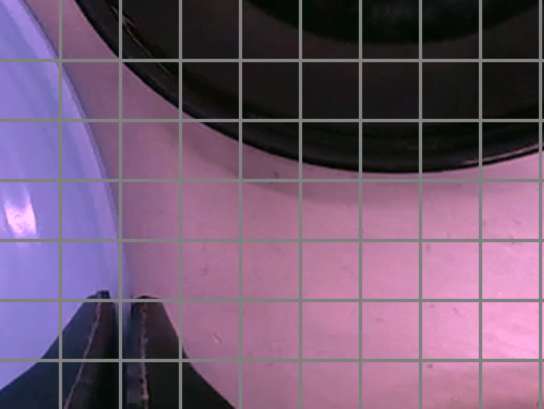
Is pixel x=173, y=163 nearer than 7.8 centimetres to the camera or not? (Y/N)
N
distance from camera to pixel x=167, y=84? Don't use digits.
sixteen centimetres
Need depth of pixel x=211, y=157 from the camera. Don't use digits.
seventeen centimetres
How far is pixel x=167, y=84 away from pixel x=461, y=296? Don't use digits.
seven centimetres
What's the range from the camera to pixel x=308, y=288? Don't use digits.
seventeen centimetres
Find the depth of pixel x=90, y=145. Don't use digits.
sixteen centimetres
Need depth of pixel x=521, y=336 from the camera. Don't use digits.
seventeen centimetres
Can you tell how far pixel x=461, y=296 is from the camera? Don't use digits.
seventeen centimetres
